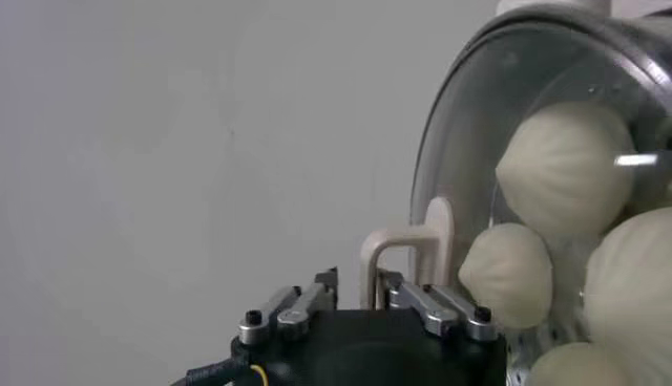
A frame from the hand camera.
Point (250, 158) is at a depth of 531 millimeters.
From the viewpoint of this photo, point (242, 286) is 542 millimeters away.
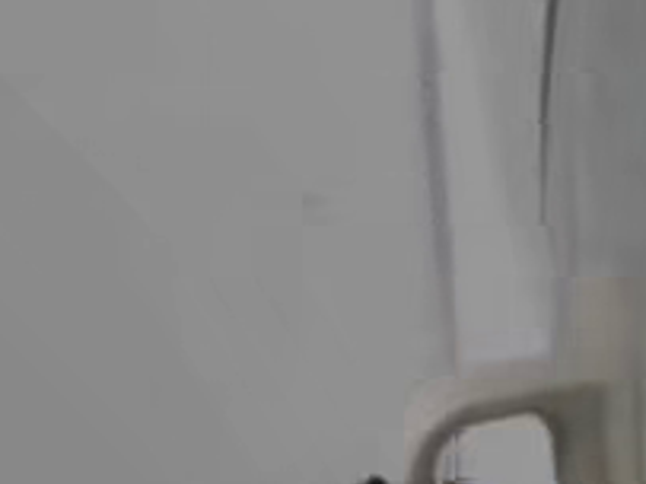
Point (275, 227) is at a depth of 553 millimeters.
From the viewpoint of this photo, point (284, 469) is 573 millimeters away.
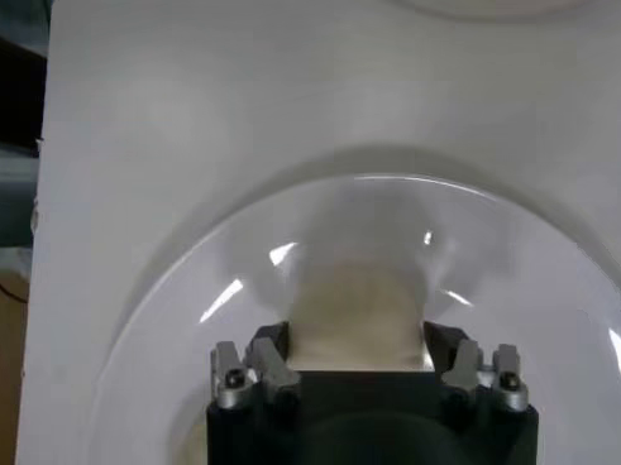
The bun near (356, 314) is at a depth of 237 millimeters.
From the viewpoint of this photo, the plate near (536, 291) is 227 millimeters away.
